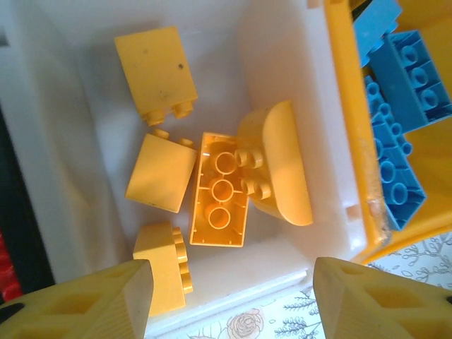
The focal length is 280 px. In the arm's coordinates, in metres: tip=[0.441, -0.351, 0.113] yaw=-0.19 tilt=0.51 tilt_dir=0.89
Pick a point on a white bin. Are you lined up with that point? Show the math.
White bin: pixel (276, 56)
Going straight down, the gripper lands at: (203, 228)
Error right in the image ~ 0.034 m
Error up in the image ~ 0.090 m
Image right, in the arm's axes = (cos(yaw), sin(yaw)) = (cos(-0.19), sin(-0.19)) = (0.982, -0.189)
Image up, in the arm's axes = (-sin(yaw), cos(yaw)) = (0.189, 0.982)
Move = error right * image right + error up * image up = 0.034 * (0.982, -0.189) + 0.090 * (0.189, 0.982) = (0.050, 0.082) m
Goal = tip + move = (0.441, -0.351) + (0.050, 0.082) = (0.491, -0.269) m
Length of the move = sqrt(0.050**2 + 0.082**2) = 0.096 m
Lined up (within 0.02 m)? 0.096 >= 0.02, so no
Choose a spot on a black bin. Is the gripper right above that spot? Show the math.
Black bin: pixel (16, 205)
Going straight down, the gripper lands at: (203, 228)
Error right in the image ~ -0.069 m
Error up in the image ~ 0.024 m
Image right, in the arm's axes = (cos(yaw), sin(yaw)) = (cos(-0.19), sin(-0.19)) = (0.982, -0.189)
Image up, in the arm's axes = (-sin(yaw), cos(yaw)) = (0.189, 0.982)
Move = error right * image right + error up * image up = -0.069 * (0.982, -0.189) + 0.024 * (0.189, 0.982) = (-0.063, 0.037) m
Goal = tip + move = (0.441, -0.351) + (-0.063, 0.037) = (0.378, -0.314) m
Length of the move = sqrt((-0.063)**2 + 0.037**2) = 0.073 m
Lined up (within 0.02 m)? 0.073 >= 0.02, so no
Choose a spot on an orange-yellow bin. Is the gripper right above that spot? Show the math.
Orange-yellow bin: pixel (357, 127)
Going straight down, the gripper lands at: (203, 228)
Error right in the image ~ 0.056 m
Error up in the image ~ 0.052 m
Image right, in the arm's axes = (cos(yaw), sin(yaw)) = (cos(-0.19), sin(-0.19)) = (0.982, -0.189)
Image up, in the arm's axes = (-sin(yaw), cos(yaw)) = (0.189, 0.982)
Move = error right * image right + error up * image up = 0.056 * (0.982, -0.189) + 0.052 * (0.189, 0.982) = (0.065, 0.040) m
Goal = tip + move = (0.441, -0.351) + (0.065, 0.040) = (0.506, -0.311) m
Length of the move = sqrt(0.065**2 + 0.040**2) = 0.076 m
Lined up (within 0.02 m)? 0.076 >= 0.02, so no
